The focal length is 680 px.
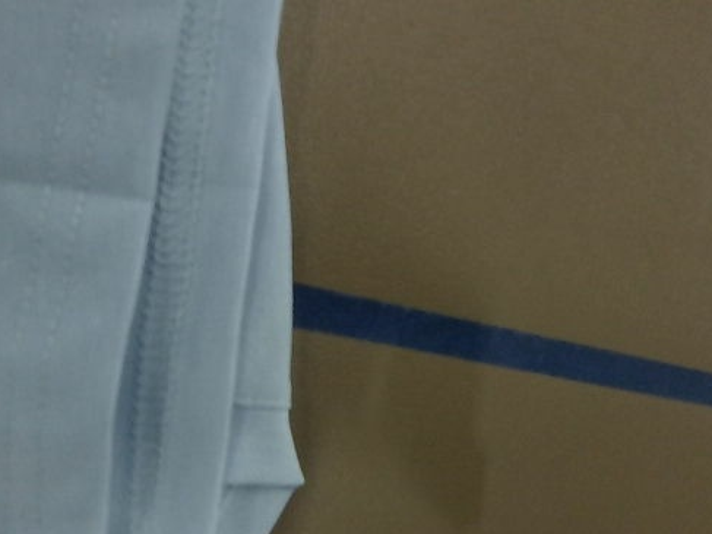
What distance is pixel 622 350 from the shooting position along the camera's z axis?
18.8cm

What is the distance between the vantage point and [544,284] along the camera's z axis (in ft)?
0.577

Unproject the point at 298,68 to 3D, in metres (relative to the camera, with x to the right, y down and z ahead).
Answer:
(-0.012, -0.043, 0.147)

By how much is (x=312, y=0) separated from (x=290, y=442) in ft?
0.315

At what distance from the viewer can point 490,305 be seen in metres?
0.170

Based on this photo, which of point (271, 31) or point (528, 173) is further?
point (528, 173)

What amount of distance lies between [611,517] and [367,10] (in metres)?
0.151

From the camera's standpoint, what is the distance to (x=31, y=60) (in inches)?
4.90

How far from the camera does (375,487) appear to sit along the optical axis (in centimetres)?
16.2

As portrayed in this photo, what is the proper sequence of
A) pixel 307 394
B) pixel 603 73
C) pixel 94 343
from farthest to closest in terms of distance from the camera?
pixel 603 73, pixel 307 394, pixel 94 343

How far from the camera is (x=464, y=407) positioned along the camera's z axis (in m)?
0.170

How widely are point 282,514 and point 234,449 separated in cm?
2.2

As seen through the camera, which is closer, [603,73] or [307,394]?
[307,394]

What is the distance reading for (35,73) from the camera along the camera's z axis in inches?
4.92

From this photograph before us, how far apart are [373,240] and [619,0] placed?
0.302ft

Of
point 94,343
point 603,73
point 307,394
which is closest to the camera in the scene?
point 94,343

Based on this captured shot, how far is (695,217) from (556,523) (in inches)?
3.72

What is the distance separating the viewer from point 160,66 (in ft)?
0.436

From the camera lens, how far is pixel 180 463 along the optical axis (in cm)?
14.0

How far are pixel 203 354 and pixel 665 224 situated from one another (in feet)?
0.432

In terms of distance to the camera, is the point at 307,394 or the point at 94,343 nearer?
the point at 94,343

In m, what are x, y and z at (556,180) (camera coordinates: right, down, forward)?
(0.051, -0.022, 0.175)

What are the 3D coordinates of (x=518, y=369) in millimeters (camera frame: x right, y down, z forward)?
(42, 27, 175)
